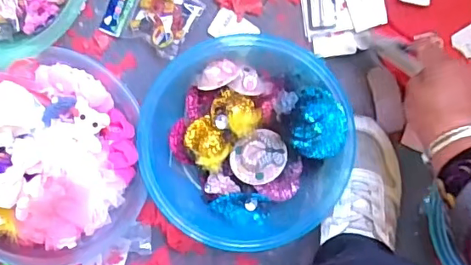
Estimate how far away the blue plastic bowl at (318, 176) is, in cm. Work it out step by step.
Opposite edges: (137, 143), (356, 143)
Physical span: about 24.2 cm
Span in the image = 356 - 137 = 219 px
Focal length: about 510 px
Depth = focal length * physical span / span in the image = 510 * 24.2 / 219 = 56.4 cm
